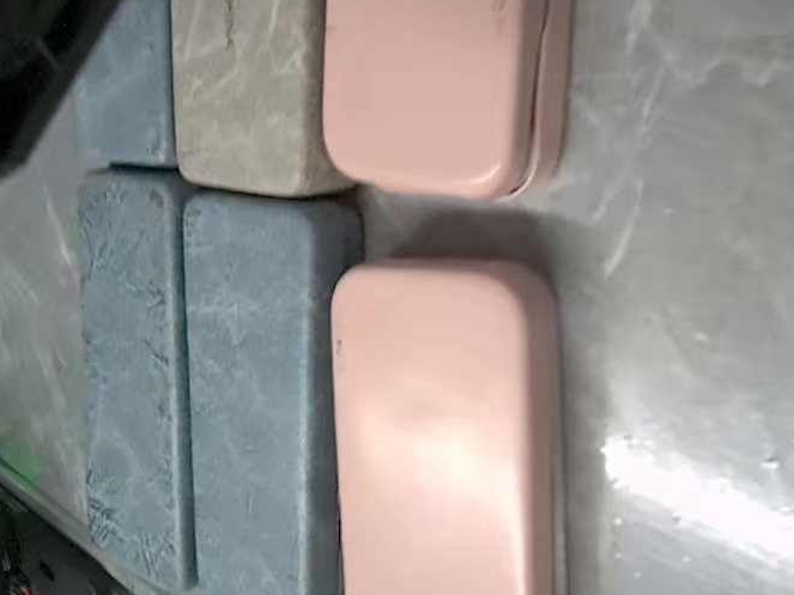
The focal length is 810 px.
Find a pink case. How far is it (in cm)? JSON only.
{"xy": [446, 389], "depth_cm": 23.4}
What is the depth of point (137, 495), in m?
0.33
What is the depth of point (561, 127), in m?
0.23
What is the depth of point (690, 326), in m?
0.22
